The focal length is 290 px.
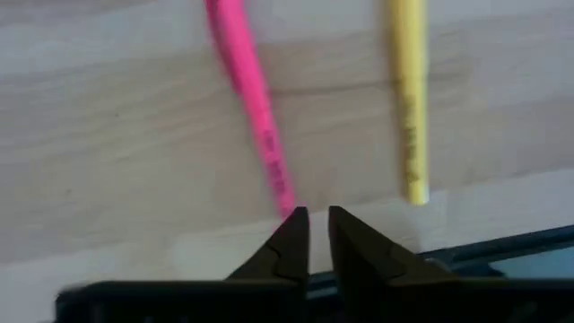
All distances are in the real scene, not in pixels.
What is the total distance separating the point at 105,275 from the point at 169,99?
11.4 cm

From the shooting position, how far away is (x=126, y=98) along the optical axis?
0.14 m

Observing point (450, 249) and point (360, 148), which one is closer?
point (360, 148)

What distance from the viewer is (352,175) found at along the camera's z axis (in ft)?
0.53

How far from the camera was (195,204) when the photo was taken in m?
0.16

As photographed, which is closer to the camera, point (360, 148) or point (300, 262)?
point (300, 262)

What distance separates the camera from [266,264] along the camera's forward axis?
64 mm

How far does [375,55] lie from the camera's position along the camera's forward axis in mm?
144

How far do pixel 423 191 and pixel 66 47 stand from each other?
19.4 centimetres

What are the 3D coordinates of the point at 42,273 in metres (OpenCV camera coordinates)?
(-0.144, 0.064, 0.168)

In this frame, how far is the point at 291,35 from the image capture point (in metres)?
0.14

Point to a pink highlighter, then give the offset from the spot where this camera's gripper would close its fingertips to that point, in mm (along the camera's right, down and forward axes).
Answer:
[251, 107], offset (-28, -46, 30)

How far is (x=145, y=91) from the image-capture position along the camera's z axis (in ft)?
0.46

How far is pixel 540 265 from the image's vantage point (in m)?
0.19

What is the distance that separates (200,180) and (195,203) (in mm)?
14

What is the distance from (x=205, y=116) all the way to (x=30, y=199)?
10.6 centimetres

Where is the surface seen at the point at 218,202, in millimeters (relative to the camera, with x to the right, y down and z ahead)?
(-40, 21, 162)

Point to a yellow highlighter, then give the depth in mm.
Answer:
(408, 99), 144 mm
